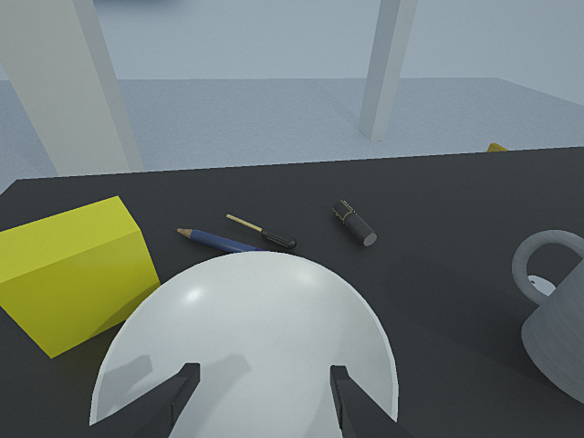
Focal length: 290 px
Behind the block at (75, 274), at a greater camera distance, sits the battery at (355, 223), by 13 cm.
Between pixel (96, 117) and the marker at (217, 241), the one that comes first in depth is the marker at (217, 241).
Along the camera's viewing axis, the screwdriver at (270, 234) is 31 cm out.
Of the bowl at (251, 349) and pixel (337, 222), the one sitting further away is pixel (337, 222).
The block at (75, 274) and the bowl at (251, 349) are 13 cm apart.
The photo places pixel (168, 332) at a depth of 21 cm.
